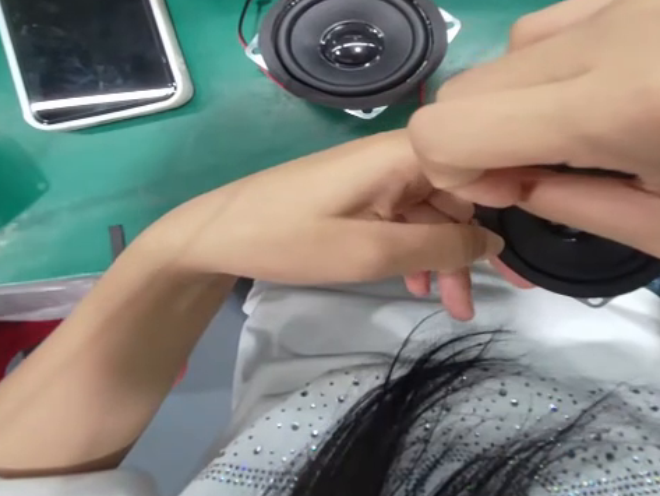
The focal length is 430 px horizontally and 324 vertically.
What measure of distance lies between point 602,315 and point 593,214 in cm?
24.0

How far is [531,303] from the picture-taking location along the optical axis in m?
0.29

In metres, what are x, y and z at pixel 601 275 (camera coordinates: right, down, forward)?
(0.095, 0.013, 0.152)

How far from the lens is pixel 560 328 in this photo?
0.926ft

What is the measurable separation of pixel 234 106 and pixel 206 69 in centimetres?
2.7

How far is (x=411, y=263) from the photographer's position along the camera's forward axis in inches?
5.15

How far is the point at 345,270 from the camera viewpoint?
130 millimetres

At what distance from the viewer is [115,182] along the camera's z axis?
0.21 metres

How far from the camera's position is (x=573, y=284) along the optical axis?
15.4cm

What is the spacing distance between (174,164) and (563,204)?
0.550ft

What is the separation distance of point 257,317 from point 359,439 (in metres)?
0.16

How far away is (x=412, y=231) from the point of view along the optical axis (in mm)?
128

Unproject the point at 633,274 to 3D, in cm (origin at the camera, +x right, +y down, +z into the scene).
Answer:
(10.6, 1.3, 15.1)

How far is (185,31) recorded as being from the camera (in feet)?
0.59

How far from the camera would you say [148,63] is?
17.8 cm

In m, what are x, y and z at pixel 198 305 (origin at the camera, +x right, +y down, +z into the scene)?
(-0.047, 0.025, 0.183)
